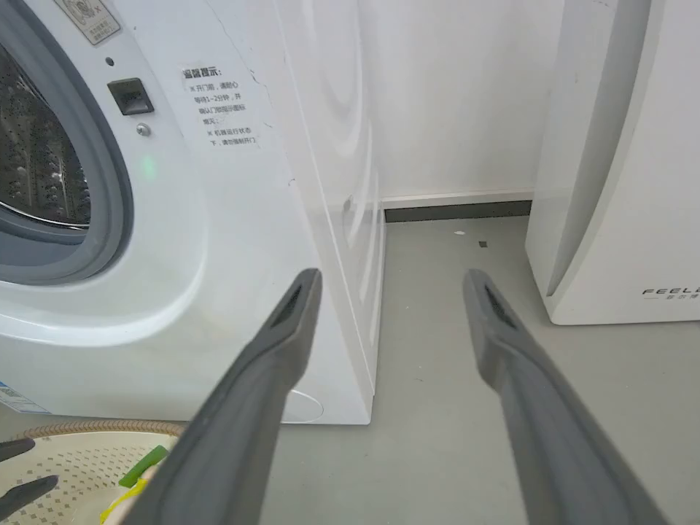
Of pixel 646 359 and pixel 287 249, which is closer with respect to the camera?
pixel 287 249

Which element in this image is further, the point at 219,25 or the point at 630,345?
the point at 630,345

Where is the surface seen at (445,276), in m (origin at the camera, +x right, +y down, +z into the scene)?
(0.200, 0.029, 0.734)

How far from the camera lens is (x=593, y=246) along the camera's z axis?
44.0 cm

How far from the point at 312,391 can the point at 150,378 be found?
20.5 cm

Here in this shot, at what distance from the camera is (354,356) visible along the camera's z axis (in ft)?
1.349

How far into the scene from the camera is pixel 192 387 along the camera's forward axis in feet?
1.572

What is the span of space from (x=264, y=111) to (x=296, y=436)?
0.482 metres

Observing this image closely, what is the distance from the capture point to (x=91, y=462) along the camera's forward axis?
1.618 feet

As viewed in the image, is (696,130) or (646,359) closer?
(696,130)

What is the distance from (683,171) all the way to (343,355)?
0.422m

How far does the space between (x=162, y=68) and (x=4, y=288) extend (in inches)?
14.69

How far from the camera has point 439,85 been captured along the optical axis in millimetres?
659

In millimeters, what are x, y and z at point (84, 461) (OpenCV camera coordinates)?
(-348, 262, 492)

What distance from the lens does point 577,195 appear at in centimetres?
44.4

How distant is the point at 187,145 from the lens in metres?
0.241

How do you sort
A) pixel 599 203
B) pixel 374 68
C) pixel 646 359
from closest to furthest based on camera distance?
pixel 599 203, pixel 646 359, pixel 374 68

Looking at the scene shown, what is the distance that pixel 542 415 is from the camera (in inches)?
2.54

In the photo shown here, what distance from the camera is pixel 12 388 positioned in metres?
0.563

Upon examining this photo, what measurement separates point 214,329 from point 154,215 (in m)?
0.128

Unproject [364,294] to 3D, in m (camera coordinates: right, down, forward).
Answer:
(0.021, 0.045, 0.502)

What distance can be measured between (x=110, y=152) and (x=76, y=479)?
1.589ft

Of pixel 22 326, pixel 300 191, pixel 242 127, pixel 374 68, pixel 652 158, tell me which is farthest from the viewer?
pixel 374 68
